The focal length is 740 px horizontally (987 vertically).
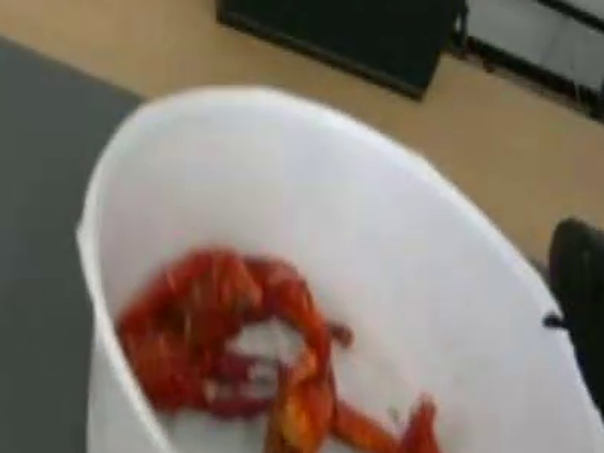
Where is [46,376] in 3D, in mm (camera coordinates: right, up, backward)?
(-122, -54, -340)

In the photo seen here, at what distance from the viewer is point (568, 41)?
3270 millimetres

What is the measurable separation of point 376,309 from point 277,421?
0.09 m

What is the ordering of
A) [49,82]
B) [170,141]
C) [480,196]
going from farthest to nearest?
[480,196], [49,82], [170,141]

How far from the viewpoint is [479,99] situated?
77.2 cm

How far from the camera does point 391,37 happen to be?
662 millimetres

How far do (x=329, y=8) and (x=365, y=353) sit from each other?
304 millimetres

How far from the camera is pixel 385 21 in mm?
655

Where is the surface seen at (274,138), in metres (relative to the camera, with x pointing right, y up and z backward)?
(-0.015, 0.035, -0.390)

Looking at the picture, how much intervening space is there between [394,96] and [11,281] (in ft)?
1.37

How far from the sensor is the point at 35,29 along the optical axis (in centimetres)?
52.0

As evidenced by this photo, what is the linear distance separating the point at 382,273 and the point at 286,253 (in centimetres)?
5.2

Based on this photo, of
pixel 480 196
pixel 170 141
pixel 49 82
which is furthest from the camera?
pixel 480 196

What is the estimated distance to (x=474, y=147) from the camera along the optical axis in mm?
692

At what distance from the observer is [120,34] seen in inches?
22.24

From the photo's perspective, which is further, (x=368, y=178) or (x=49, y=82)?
(x=49, y=82)

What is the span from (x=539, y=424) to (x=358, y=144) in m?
0.14

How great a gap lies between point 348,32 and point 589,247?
0.55 m

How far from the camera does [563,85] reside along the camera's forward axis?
3294 mm

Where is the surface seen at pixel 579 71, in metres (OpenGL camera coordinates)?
(1.173, 0.495, -3.341)

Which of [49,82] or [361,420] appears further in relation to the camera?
[49,82]

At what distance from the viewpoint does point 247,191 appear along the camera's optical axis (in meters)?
0.39

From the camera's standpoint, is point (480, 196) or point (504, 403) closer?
point (504, 403)
